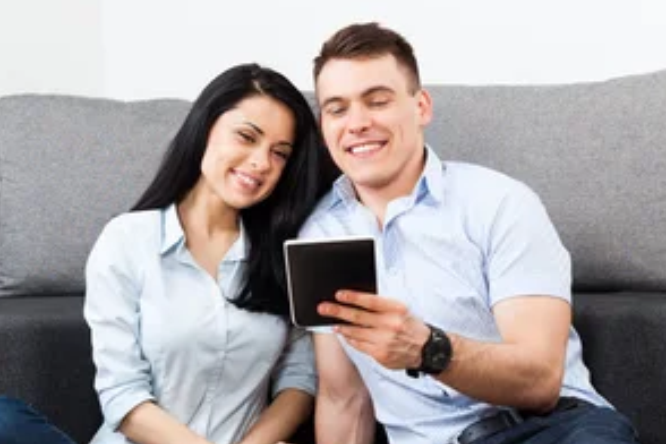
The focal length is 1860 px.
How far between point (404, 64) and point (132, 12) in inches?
77.8

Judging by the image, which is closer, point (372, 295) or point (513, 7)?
point (372, 295)

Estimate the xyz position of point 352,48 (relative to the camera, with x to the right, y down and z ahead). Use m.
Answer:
(0.03, -0.27, 2.85)

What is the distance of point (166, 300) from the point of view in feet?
9.94

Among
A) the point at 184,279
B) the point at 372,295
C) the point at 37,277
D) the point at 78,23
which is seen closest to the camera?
the point at 372,295

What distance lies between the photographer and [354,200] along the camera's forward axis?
9.72 ft

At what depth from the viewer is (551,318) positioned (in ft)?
8.88

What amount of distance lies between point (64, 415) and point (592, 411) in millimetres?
922

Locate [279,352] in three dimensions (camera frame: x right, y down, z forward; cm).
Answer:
(-9, 22, 309)

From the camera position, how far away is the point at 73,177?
3.84 meters

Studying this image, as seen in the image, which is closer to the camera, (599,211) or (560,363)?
(560,363)

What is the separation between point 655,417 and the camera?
2.97m

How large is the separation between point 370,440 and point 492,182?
51 centimetres

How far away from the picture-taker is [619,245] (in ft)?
11.0

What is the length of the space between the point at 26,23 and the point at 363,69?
1923mm

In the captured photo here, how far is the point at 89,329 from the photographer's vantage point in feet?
10.5

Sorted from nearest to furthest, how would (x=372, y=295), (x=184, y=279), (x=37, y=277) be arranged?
(x=372, y=295)
(x=184, y=279)
(x=37, y=277)

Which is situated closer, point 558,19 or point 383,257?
point 383,257

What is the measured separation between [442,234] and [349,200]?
0.20 metres

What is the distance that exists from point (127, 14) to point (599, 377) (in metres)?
2.11

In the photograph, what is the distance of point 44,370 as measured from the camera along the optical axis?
3096mm

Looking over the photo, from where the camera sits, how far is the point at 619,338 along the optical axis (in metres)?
3.01

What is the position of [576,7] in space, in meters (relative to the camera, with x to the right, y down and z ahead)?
(0.53, -0.46, 4.01)
